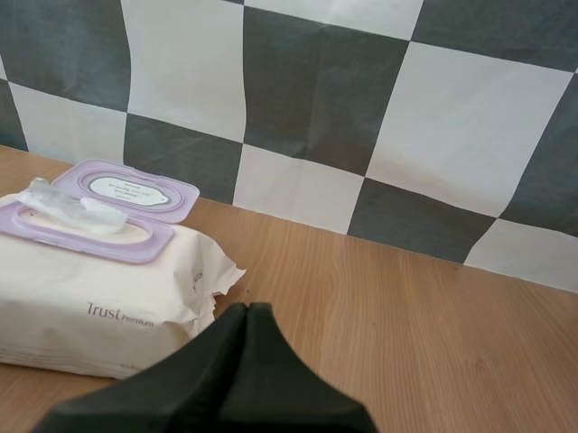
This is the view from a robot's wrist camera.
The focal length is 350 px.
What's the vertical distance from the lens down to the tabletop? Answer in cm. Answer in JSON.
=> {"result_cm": 23.4}
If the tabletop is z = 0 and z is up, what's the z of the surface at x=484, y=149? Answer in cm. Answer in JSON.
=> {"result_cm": 15.6}
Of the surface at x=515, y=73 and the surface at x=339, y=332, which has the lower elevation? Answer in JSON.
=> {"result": "surface at x=339, y=332"}
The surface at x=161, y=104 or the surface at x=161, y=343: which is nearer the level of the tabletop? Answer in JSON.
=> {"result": "surface at x=161, y=343"}
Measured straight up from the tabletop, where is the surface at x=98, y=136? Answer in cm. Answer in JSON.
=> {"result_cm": 4.8}
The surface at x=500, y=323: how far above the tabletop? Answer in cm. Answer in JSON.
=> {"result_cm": 0.0}
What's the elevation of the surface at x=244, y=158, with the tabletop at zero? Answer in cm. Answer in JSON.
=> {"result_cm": 6.7}
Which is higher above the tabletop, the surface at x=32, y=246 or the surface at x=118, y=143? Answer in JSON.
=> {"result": "surface at x=32, y=246"}
